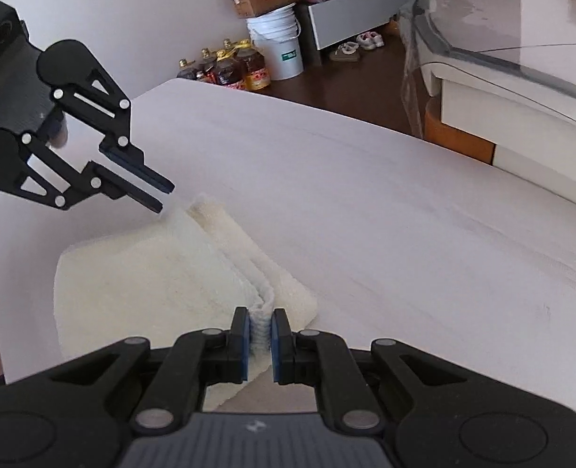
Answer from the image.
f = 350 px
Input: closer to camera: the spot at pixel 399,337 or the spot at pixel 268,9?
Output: The spot at pixel 399,337.
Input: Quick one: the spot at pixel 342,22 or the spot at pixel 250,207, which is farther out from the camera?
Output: The spot at pixel 342,22.
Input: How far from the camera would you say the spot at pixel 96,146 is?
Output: Around 0.441 metres.
